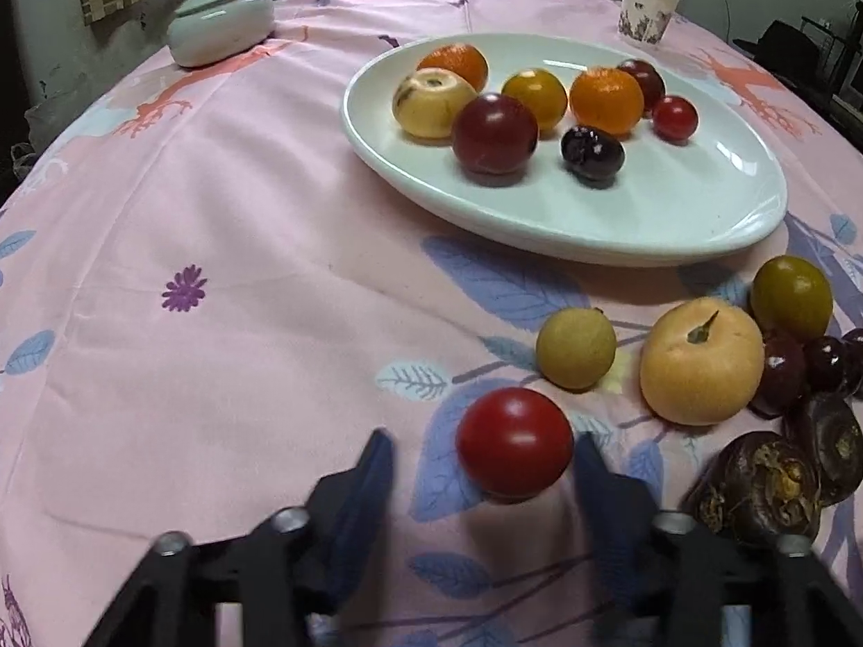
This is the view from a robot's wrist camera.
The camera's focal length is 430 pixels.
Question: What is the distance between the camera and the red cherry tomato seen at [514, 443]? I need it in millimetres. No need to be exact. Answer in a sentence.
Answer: The camera is 102 millimetres from the red cherry tomato seen at [514, 443].

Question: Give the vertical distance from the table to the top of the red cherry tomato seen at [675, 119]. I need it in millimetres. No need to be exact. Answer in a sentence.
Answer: It reaches 30 millimetres.

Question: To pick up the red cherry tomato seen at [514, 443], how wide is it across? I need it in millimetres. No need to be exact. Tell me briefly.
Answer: 29 millimetres wide.

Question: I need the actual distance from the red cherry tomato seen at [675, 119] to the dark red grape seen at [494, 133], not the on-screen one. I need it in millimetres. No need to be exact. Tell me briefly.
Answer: Just about 138 millimetres.

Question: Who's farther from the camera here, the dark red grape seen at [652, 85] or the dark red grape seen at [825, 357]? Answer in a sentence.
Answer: That's the dark red grape seen at [652, 85].

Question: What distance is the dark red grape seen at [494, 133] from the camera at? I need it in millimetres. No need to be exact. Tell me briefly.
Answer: 173 millimetres, roughly.

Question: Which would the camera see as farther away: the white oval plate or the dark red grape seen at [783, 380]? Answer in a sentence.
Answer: My answer is the white oval plate.

